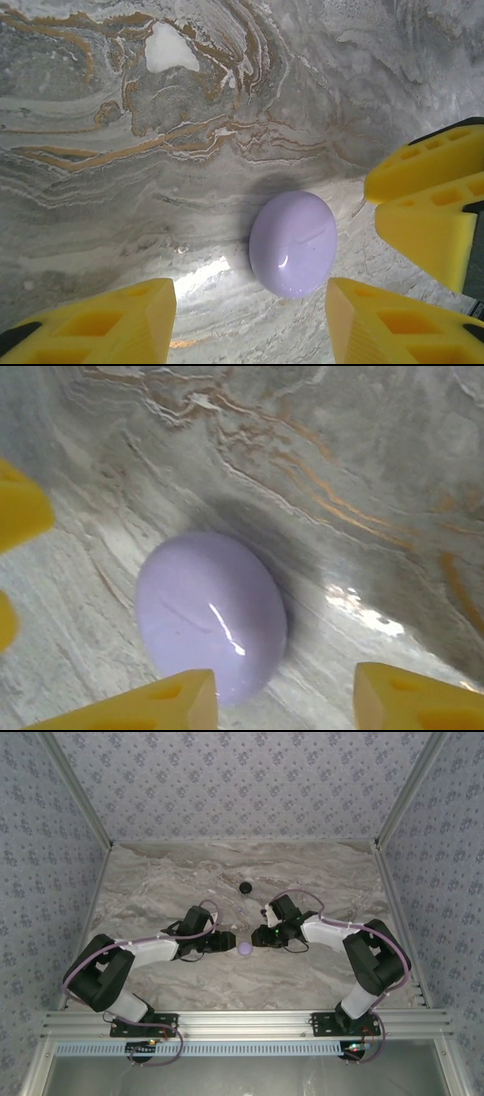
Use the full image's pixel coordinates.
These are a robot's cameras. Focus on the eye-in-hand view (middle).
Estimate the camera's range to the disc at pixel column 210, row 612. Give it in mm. I'd say 115 millimetres.
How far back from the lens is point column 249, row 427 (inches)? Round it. Point column 249, row 427 sits about 5 inches away.
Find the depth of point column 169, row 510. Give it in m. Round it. 0.15 metres from the camera.
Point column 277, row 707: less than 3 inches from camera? no
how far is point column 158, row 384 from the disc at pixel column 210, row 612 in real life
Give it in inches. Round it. The distance is about 3 inches.
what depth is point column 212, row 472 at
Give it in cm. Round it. I'd estimate 13 centimetres.
